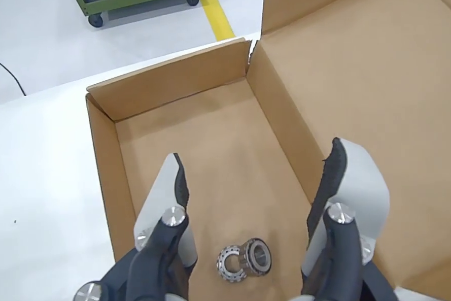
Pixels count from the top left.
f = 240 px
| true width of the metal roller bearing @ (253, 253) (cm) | 3.3 |
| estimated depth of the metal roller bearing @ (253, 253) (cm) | 24.5 |
